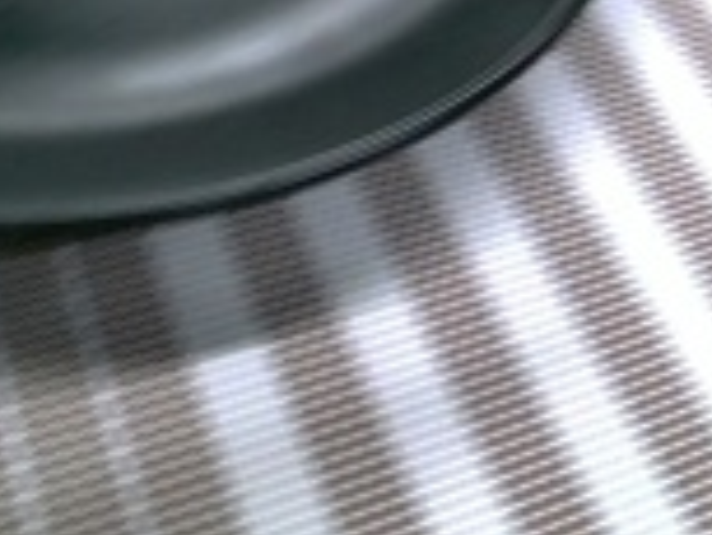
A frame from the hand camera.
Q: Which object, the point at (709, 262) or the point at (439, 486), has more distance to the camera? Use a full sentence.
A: When the point at (709, 262) and the point at (439, 486) are compared by camera distance, the farther is the point at (709, 262).
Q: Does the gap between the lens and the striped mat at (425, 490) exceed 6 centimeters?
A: Yes
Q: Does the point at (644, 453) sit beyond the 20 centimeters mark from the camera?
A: No
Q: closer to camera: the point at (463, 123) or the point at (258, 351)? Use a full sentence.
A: Of the point at (463, 123) and the point at (258, 351), the one in front from the camera's view is the point at (258, 351).
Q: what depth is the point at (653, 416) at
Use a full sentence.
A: From where the picture was taken, the point at (653, 416) is about 14.9 centimeters away.
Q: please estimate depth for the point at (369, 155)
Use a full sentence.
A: The point at (369, 155) lies at roughly 13.1 centimeters from the camera.
